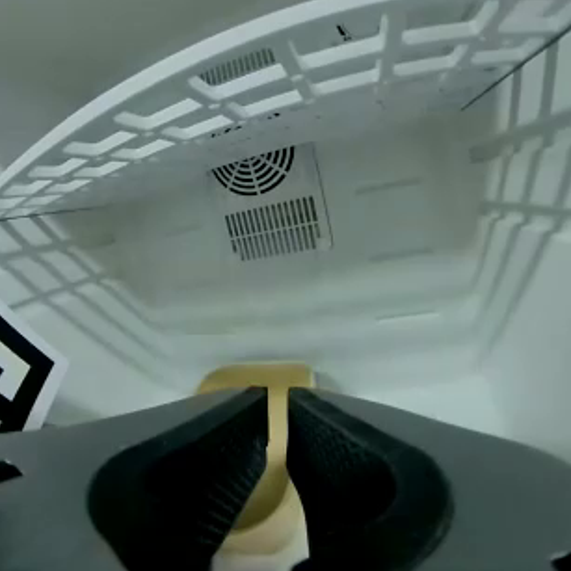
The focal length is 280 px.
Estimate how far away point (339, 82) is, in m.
0.12
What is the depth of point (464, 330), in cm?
24.1
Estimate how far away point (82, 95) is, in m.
0.26
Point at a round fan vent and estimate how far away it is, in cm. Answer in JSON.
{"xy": [252, 175], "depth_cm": 25.3}
